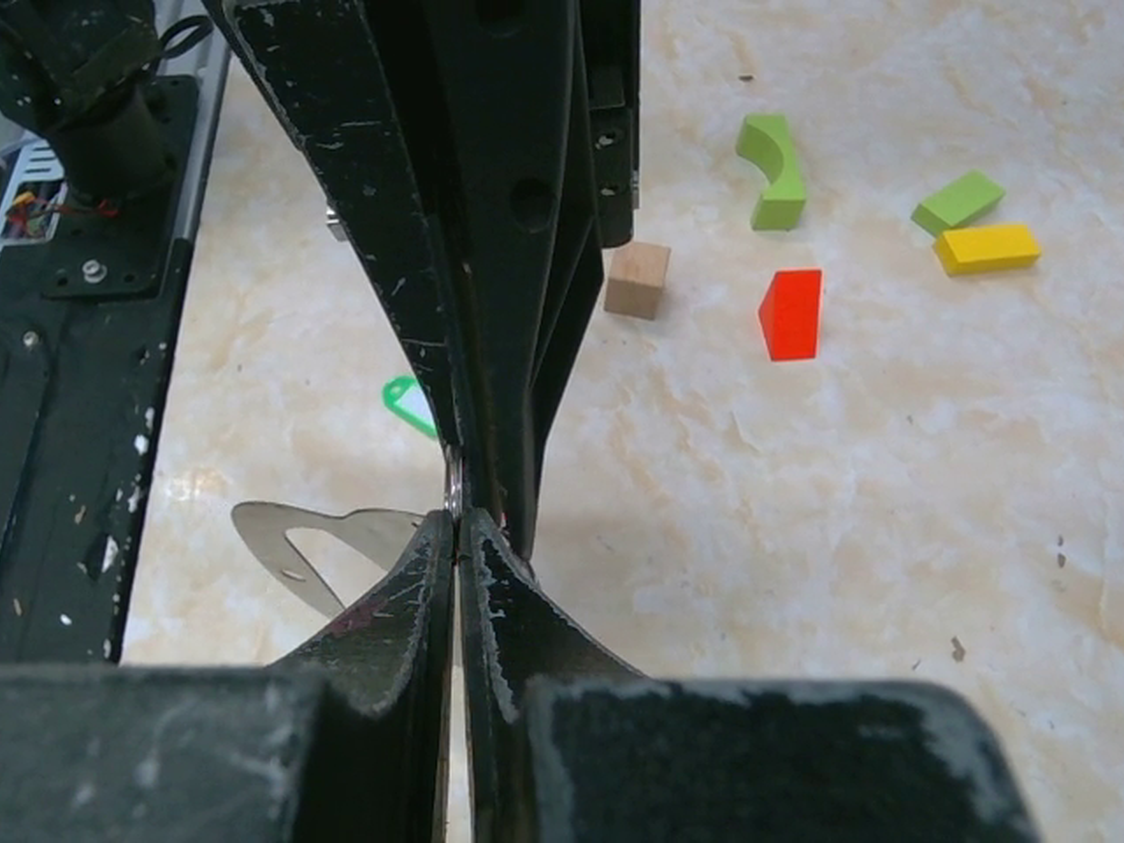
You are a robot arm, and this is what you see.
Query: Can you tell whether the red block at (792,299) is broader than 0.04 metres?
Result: nope
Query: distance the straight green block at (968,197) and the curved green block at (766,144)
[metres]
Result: 0.124 metres
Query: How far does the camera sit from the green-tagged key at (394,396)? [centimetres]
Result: 41.4 centimetres
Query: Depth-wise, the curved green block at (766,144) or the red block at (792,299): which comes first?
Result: the red block
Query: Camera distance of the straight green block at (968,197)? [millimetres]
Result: 456 millimetres
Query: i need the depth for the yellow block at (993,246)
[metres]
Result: 0.437 metres
